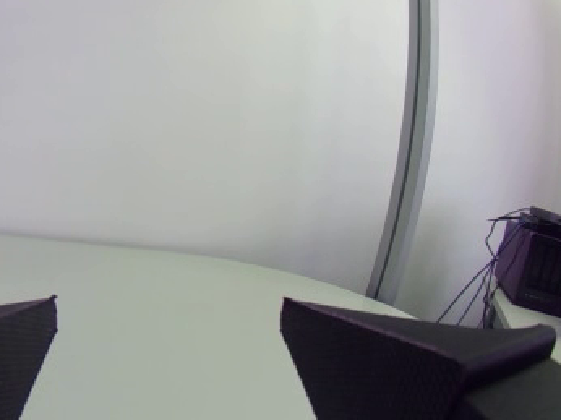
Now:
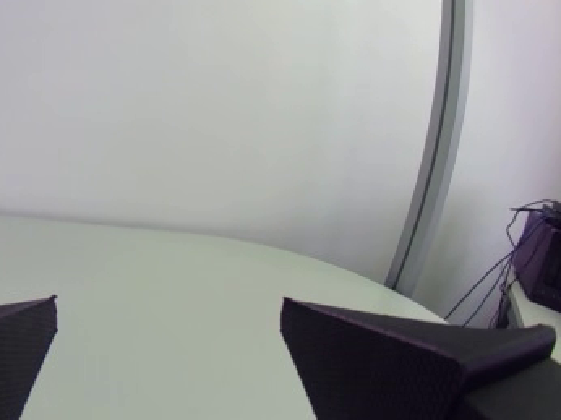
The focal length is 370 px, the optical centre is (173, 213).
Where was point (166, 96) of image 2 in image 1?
[146, 117]
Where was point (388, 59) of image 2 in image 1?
[359, 80]
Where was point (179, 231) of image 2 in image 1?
[158, 250]
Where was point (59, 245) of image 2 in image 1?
[40, 259]
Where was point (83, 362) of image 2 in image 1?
[65, 360]
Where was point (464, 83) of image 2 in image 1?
[432, 94]
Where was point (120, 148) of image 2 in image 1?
[102, 168]
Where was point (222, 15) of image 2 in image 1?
[200, 40]
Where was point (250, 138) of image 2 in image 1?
[227, 158]
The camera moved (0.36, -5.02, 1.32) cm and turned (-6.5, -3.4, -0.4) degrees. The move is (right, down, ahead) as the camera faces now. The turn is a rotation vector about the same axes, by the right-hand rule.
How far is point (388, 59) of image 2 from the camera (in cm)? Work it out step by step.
Match in image 1: (359, 80)
Lens distortion: too large to triangulate
Depth by eye ≈ 71.3 cm
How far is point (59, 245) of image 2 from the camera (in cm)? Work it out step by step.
Match in image 1: (40, 259)
Lens distortion: too large to triangulate
Depth by eye ≈ 65.8 cm
